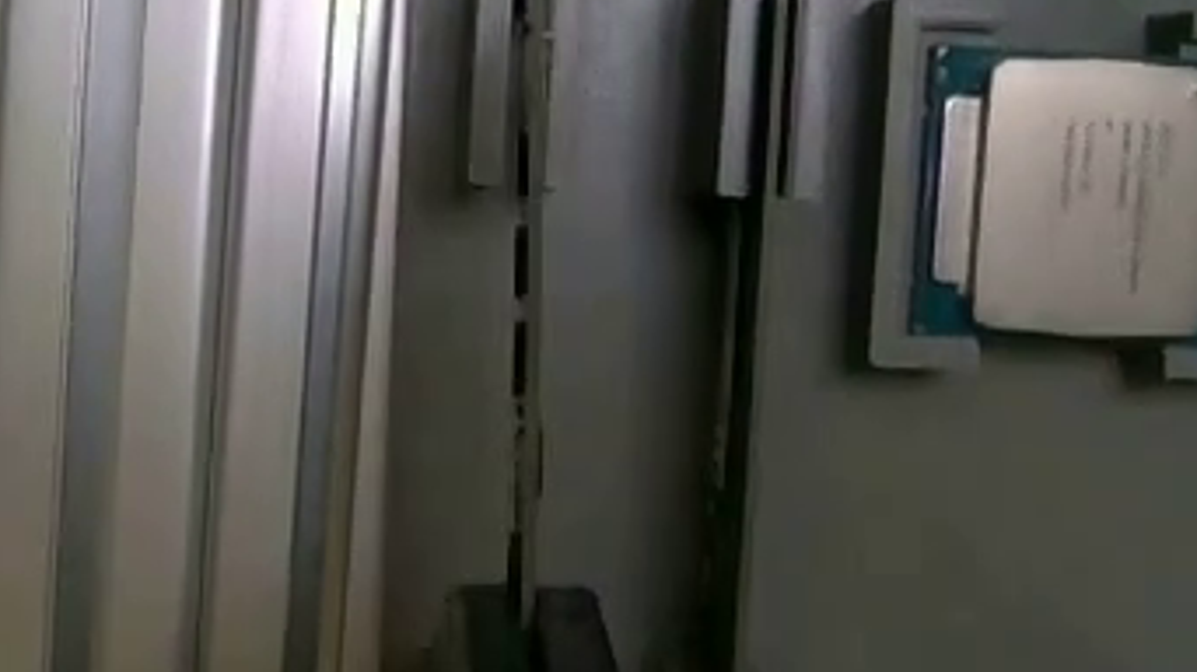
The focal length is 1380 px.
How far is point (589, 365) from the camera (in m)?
0.227
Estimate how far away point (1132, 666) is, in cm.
23.3
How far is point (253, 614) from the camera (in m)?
0.230
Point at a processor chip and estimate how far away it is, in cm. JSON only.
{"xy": [1104, 148], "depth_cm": 21.5}
